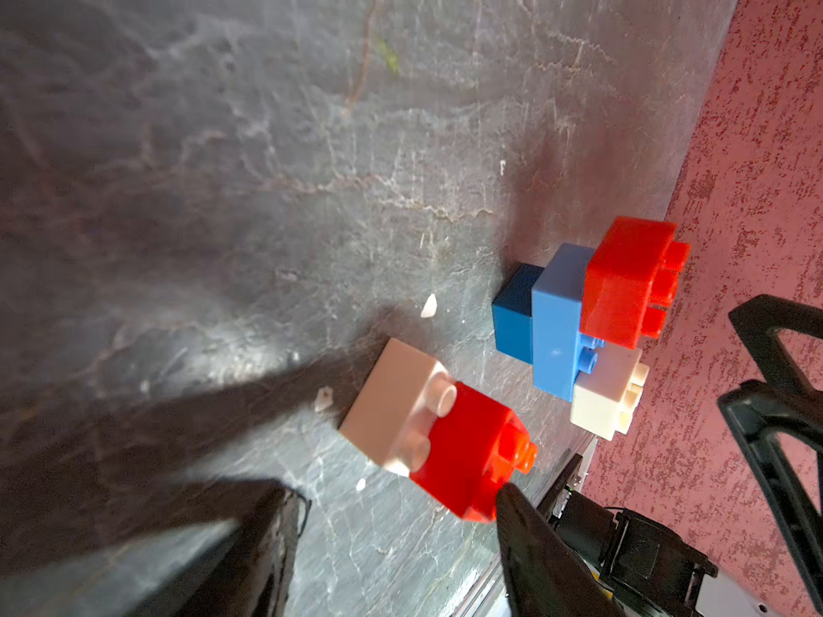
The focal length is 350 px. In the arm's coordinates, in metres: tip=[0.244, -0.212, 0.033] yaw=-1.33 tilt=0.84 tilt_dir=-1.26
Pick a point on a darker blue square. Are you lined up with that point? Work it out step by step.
Darker blue square: pixel (514, 315)
Where the gripper would land, going straight down: (340, 457)
Gap right in the image ≈ 0.094 m
Gap up in the image ≈ 0.016 m
Image right, in the arm's axes = (cos(yaw), sin(yaw)) = (cos(-1.33), sin(-1.33)) = (0.238, -0.971)
Image up, in the arm's axes = (-sin(yaw), cos(yaw)) = (0.971, 0.238)
Move = gap right × image right + gap up × image up = 0.094 × (0.238, -0.971) + 0.016 × (0.971, 0.238) = (0.038, -0.087) m
Goal = tip + move = (0.244, -0.212) + (0.038, -0.087) = (0.282, -0.299) m
Length of the move = √(0.038² + (-0.087)²) = 0.095 m
Lined up (within 0.02 m)? 0.095 ≥ 0.02, so no
